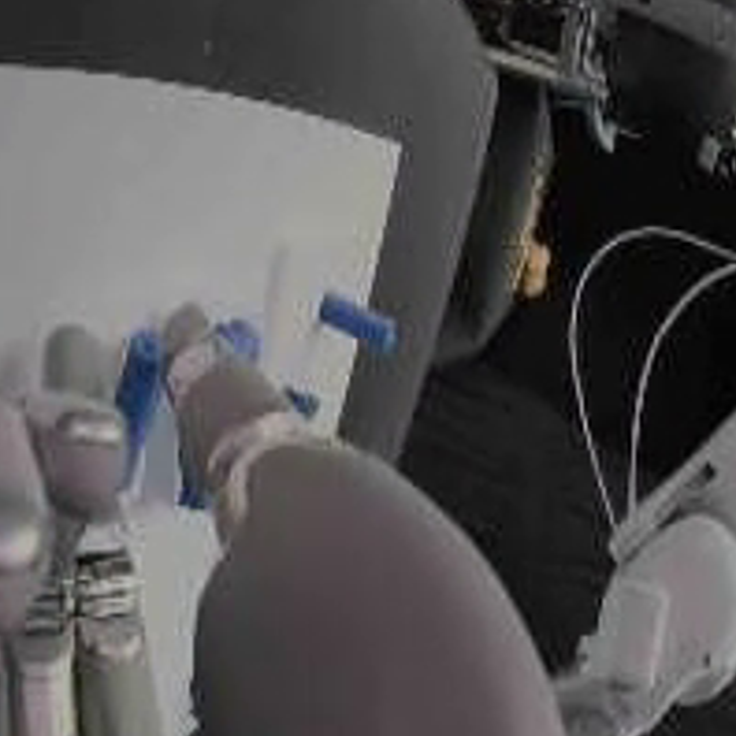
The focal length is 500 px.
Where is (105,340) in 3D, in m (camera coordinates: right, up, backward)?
(-0.082, 0.009, -0.145)

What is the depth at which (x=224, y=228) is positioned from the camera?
18.9 centimetres

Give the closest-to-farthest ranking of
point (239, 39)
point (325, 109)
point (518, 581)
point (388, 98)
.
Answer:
1. point (239, 39)
2. point (325, 109)
3. point (388, 98)
4. point (518, 581)

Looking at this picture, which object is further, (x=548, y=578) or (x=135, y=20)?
(x=548, y=578)

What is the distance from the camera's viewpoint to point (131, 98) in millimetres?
131

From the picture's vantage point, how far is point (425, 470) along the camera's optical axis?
1.800 meters

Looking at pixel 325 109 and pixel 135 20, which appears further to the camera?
pixel 325 109

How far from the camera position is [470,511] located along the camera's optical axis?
1711 mm

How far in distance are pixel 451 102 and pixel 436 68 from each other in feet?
0.233

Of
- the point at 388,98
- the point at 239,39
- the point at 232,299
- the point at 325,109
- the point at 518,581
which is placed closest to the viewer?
the point at 239,39

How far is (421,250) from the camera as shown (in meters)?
0.514

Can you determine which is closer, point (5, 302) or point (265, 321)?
point (5, 302)

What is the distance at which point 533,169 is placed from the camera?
1.415m

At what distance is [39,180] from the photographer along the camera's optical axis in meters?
0.107

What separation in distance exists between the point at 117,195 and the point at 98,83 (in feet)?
0.092

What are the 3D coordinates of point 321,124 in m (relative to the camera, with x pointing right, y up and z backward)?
(-0.017, 0.096, -0.243)

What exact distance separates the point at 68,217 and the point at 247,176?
0.087 metres

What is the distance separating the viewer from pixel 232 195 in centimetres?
18.9

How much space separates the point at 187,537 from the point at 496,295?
1365 millimetres

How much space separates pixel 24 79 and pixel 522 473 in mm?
2163

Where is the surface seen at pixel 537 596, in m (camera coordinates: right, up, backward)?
(0.547, -0.520, -1.486)

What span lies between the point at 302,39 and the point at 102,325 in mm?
141

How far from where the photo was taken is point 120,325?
0.149 m
